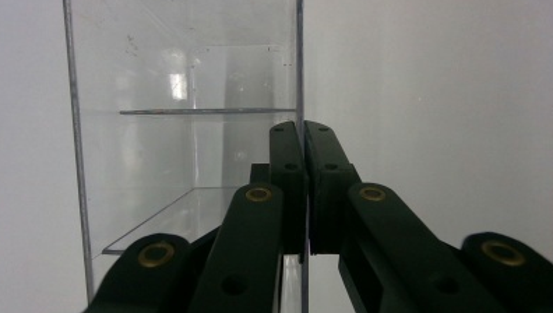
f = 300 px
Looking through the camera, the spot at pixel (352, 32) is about 20.8 centimetres away.
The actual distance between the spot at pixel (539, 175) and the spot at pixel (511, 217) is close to 3.3 centimetres.
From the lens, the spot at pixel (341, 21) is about 20.9 centimetres away.
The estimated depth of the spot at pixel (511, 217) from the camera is 19.9 centimetres.
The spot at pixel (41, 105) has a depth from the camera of 22.4 centimetres.
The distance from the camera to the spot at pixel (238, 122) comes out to 19.8 centimetres.
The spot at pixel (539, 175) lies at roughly 19.7 centimetres from the camera.
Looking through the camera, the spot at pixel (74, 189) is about 22.2 centimetres away.
